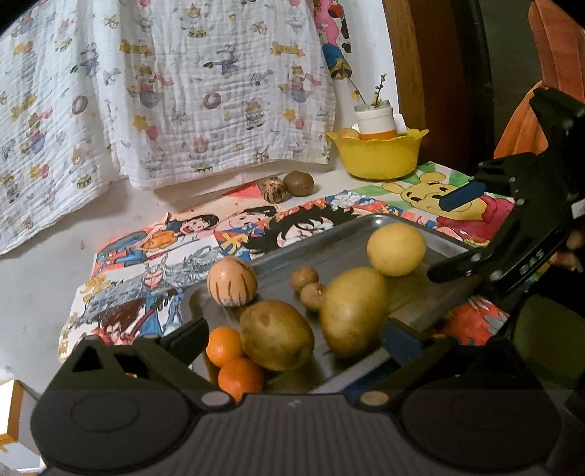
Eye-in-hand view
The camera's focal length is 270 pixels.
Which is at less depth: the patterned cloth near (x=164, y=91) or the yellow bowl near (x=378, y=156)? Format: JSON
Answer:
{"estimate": "patterned cloth"}
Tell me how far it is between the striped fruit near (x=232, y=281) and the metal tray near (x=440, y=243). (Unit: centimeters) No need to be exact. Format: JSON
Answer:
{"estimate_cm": 24}
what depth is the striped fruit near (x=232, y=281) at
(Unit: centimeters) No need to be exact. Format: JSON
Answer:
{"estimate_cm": 26}
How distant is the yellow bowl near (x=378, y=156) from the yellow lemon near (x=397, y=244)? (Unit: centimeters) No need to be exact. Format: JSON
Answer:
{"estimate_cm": 30}
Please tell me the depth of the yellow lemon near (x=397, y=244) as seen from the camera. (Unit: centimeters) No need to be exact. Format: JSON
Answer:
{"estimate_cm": 25}
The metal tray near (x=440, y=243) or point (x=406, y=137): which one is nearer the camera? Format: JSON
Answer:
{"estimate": "metal tray near (x=440, y=243)"}
